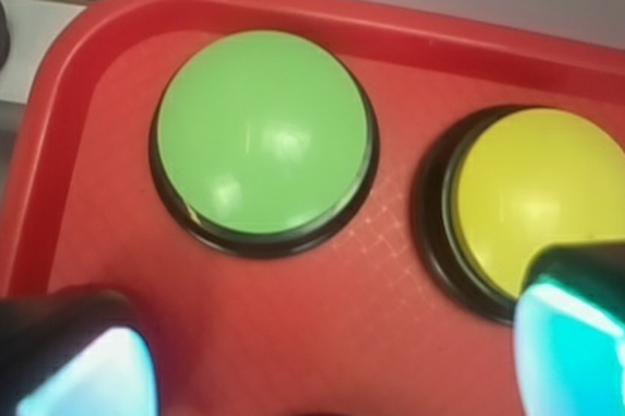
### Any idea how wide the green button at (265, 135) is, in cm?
7.7 cm

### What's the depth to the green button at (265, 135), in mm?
162 mm

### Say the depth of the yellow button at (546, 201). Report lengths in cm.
16.6 cm

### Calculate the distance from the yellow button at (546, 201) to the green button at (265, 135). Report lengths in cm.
9.7 cm

